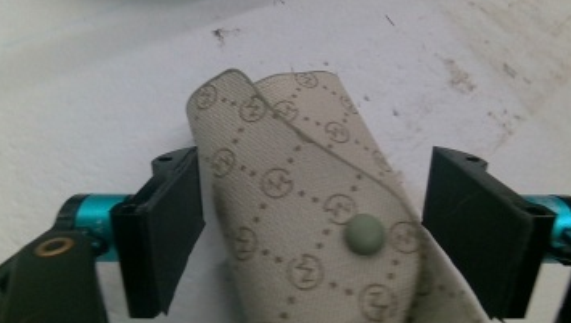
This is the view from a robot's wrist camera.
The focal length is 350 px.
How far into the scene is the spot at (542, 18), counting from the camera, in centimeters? Roughly 20.5 cm from the viewpoint.
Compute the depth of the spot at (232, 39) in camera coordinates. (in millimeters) The camera is 164 mm from the spot at (232, 39).
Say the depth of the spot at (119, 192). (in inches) Roughly 4.7 in.
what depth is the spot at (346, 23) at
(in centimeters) Maybe 18.0 cm.
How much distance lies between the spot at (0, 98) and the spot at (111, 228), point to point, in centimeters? That's roughly 10.7 cm.
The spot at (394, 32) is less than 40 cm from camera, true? yes
